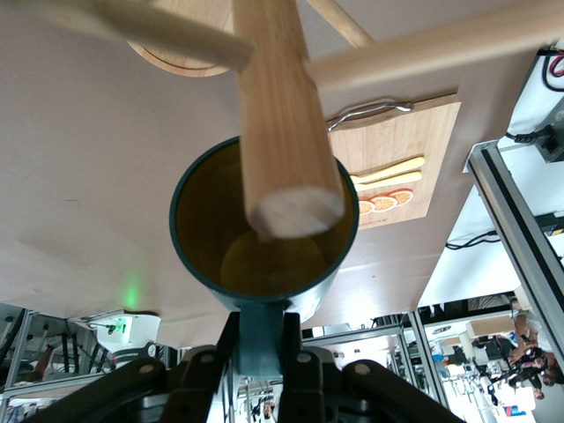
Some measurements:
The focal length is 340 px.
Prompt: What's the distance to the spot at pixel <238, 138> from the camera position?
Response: Approximately 16.0 centimeters

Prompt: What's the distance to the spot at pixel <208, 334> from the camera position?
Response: Approximately 152.4 centimeters

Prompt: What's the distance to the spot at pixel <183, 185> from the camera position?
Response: Approximately 15.2 centimeters

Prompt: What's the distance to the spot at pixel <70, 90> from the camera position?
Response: Approximately 37.3 centimeters

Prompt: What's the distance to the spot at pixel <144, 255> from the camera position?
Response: Approximately 75.0 centimeters

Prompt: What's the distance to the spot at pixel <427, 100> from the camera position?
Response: Approximately 45.2 centimeters

